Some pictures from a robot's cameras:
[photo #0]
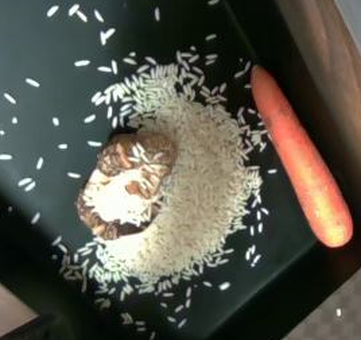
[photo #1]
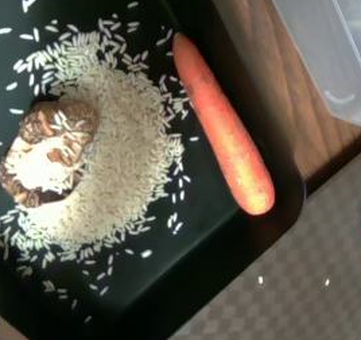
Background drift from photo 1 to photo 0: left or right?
right
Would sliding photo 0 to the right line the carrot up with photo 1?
no
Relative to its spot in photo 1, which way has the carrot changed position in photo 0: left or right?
right
